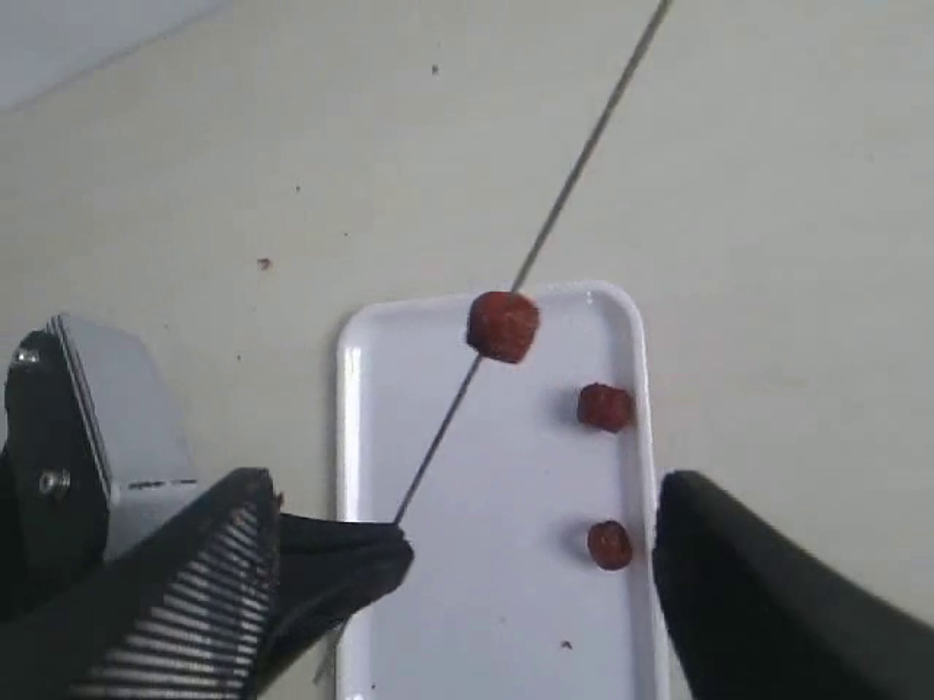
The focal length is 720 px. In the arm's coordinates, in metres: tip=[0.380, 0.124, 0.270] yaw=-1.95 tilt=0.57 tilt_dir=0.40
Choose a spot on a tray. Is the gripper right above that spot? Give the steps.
Tray: pixel (504, 611)
Where the gripper would land: (676, 406)
Error right in the picture: about -0.092 m
Error up in the picture: about -0.120 m
Picture right, in the arm's axes = (cos(yaw), sin(yaw)) = (cos(-1.95), sin(-1.95)) = (-0.370, -0.929)
Picture up, in the arm's axes = (-sin(yaw), cos(yaw)) = (0.929, -0.370)
Move = error right * picture right + error up * picture up = -0.092 * (-0.370, -0.929) + (-0.120) * (0.929, -0.370) = (-0.077, 0.130) m
New position = tip + move = (0.380, 0.124) + (-0.077, 0.130) = (0.303, 0.254) m
Distance to move = sqrt((-0.077)^2 + 0.130^2) = 0.151 m
Lined up (within 0.02 m)? 0.151 >= 0.02, so no
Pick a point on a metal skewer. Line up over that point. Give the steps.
Metal skewer: pixel (549, 225)
Where the gripper would land: (676, 406)
Error right in the picture: about -0.074 m
Error up in the picture: about 0.102 m
Picture right, in the arm's axes = (cos(yaw), sin(yaw)) = (cos(-1.95), sin(-1.95)) = (-0.370, -0.929)
Picture up, in the arm's axes = (-sin(yaw), cos(yaw)) = (0.929, -0.370)
Move = error right * picture right + error up * picture up = -0.074 * (-0.370, -0.929) + 0.102 * (0.929, -0.370) = (0.122, 0.031) m
New position = tip + move = (0.380, 0.124) + (0.122, 0.031) = (0.502, 0.155) m
Distance to move = sqrt(0.122^2 + 0.031^2) = 0.126 m
Lined up already (within 0.02 m)? 0.126 >= 0.02, so no
